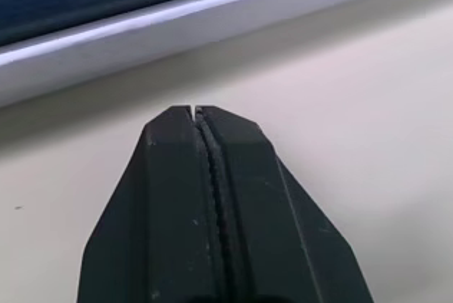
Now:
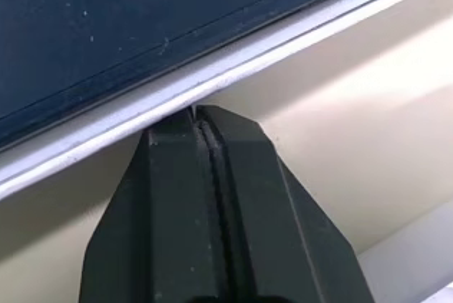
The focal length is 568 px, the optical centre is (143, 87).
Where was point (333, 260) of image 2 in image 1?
on the gripper
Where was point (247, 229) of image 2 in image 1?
on the gripper
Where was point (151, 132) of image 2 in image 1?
on the gripper
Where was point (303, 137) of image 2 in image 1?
out of view
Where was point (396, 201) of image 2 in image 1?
out of view
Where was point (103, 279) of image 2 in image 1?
on the gripper
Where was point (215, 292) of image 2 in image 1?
on the gripper
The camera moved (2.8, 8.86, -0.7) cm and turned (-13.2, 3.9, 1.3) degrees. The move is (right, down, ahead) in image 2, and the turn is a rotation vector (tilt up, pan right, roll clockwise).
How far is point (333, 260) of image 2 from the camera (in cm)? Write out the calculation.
Same point in image 1: it moves with the camera, so can't triangulate
Estimated depth ≈ 6.5 cm
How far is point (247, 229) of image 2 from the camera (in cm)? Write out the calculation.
Same point in image 1: it moves with the camera, so can't triangulate
Estimated depth ≈ 6.4 cm
